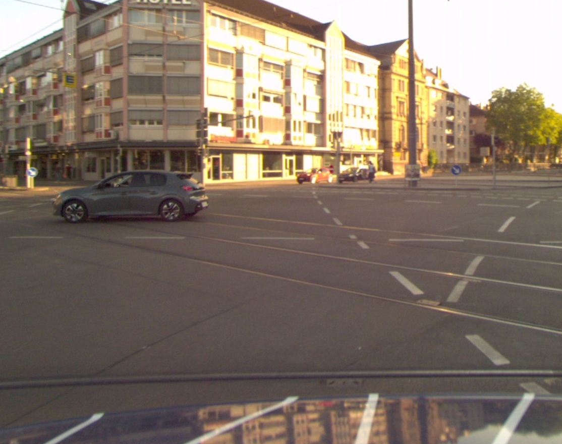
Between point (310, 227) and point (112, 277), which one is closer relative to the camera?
point (112, 277)

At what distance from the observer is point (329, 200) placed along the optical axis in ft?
64.7

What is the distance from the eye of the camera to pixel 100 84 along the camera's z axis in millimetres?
47074

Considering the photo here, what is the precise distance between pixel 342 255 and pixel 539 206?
36.4ft

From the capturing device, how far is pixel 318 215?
14674 millimetres

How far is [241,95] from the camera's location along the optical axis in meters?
45.9

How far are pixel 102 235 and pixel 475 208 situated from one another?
11.3 meters

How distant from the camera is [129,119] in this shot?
43.4 meters

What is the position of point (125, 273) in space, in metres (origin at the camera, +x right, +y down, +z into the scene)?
(-2.28, 0.74, 7.92)

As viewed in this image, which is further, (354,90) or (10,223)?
(354,90)

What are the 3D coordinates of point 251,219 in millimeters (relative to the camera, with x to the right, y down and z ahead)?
(-729, -124, 14484)

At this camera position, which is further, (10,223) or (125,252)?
(10,223)

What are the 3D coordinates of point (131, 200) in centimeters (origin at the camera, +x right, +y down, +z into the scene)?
(-383, -66, 1350)

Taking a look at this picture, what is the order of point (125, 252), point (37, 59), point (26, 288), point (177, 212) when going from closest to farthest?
point (26, 288), point (125, 252), point (177, 212), point (37, 59)

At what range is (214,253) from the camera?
9379mm

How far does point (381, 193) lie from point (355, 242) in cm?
1377

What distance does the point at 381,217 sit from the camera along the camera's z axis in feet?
45.0

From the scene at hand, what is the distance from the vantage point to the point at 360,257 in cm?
826

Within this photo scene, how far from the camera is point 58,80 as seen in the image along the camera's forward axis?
184 ft

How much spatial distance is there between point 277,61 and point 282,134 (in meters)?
7.89

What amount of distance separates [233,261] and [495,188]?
20537 mm

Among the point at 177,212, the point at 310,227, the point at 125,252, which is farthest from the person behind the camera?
the point at 177,212

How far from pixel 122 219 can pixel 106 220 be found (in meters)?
0.41
